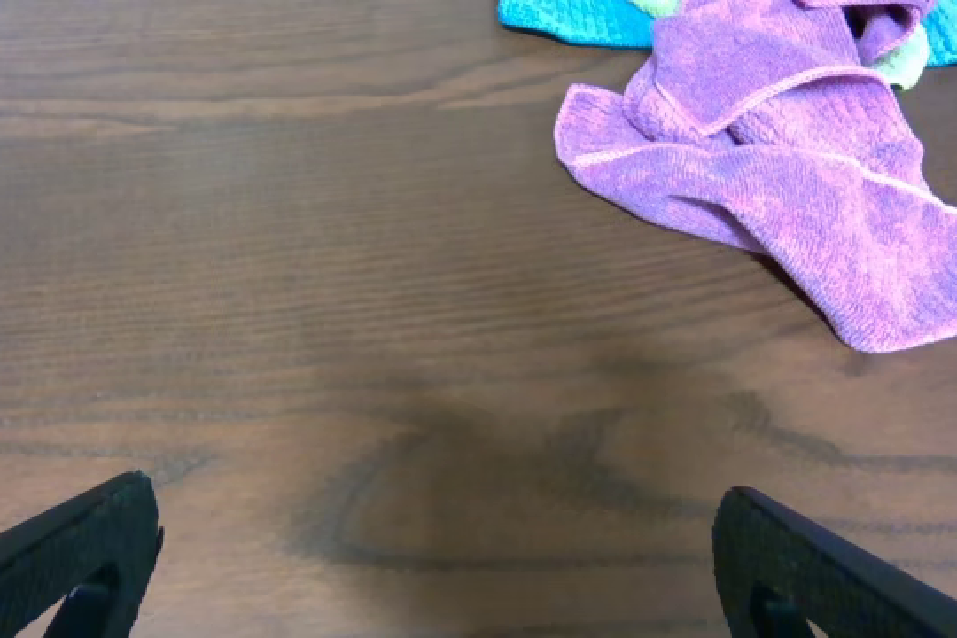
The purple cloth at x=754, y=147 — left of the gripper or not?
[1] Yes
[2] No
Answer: [2] No
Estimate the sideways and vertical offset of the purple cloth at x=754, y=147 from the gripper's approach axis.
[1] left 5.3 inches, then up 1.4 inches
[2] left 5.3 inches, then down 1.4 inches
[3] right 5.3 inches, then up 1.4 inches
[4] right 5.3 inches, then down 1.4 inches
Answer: [3] right 5.3 inches, then up 1.4 inches
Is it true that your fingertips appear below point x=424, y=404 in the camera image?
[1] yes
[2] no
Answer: [1] yes
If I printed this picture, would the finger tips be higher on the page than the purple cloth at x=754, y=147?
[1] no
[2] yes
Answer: [1] no
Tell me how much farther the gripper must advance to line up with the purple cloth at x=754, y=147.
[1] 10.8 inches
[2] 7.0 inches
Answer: [2] 7.0 inches
